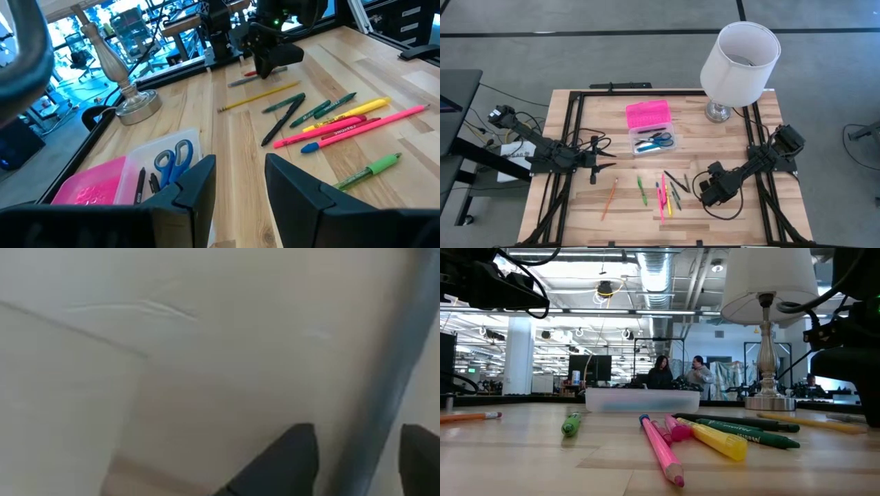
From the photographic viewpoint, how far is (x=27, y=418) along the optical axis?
10.2 cm

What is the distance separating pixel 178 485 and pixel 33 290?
47mm

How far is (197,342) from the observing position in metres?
0.102

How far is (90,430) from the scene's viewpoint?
10.3 cm

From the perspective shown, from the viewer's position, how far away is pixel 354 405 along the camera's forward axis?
0.343 feet

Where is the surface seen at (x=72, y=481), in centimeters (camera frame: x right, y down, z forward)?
(-2.8, 2.1, 10.4)

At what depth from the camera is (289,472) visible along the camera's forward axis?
0.261 feet

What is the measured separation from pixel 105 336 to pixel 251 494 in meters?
0.046

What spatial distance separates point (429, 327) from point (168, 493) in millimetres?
65

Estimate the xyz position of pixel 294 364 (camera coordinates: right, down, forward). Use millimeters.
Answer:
(16, -2, 103)

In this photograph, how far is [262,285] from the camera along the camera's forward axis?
0.101m

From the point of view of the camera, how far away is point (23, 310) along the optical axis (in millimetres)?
100

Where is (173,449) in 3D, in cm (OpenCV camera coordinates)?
(-0.9, 1.5, 10.4)

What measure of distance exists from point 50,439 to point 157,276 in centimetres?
3.7

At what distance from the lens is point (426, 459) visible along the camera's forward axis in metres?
0.082

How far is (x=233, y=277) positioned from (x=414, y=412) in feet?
0.160

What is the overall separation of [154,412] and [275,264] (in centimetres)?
3.8

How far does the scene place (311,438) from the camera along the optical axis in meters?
0.098
